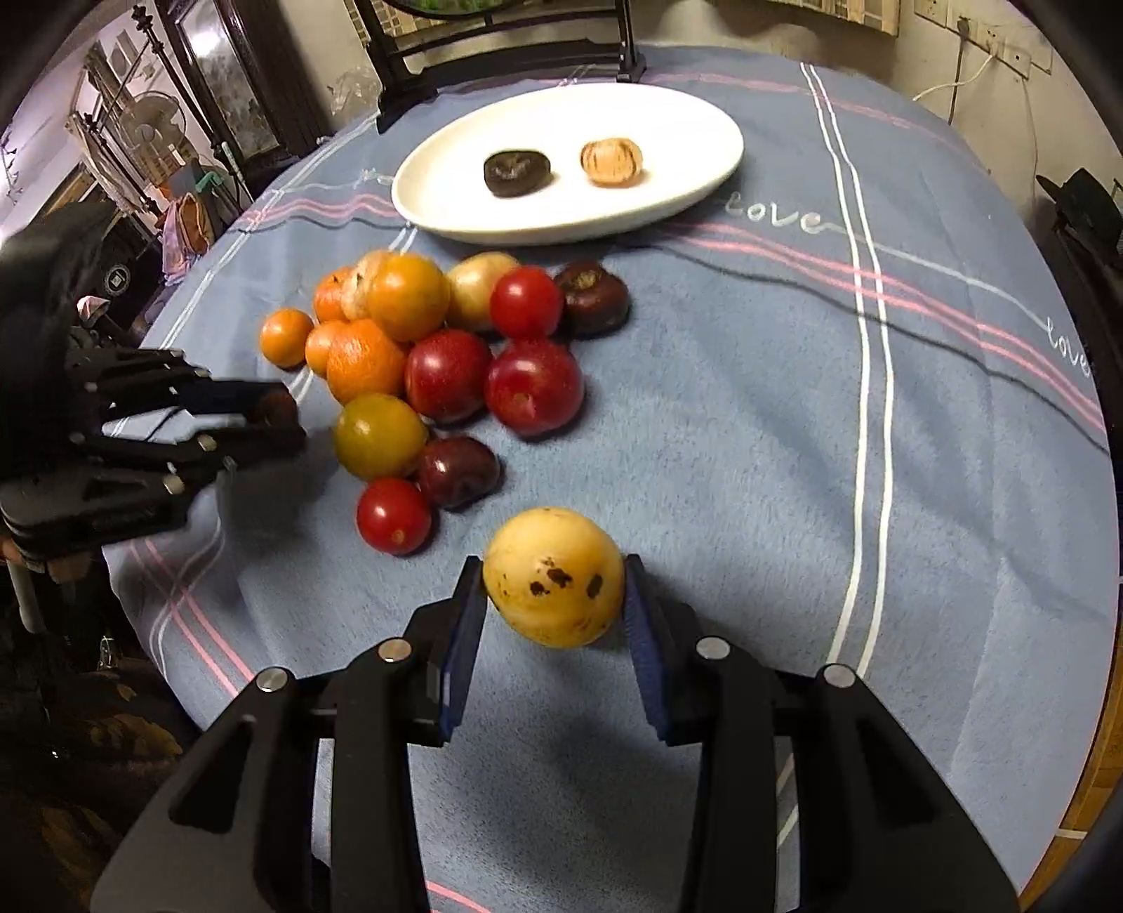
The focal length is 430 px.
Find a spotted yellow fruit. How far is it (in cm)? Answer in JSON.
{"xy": [552, 565], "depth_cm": 9.5}
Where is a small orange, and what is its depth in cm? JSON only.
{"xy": [286, 328], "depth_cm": 21.9}
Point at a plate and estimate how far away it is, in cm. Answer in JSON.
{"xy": [692, 144], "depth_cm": 24.2}
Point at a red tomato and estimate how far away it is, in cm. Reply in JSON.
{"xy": [391, 518], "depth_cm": 15.1}
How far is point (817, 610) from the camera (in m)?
0.125
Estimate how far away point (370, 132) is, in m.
0.435
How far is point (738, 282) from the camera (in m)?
0.192
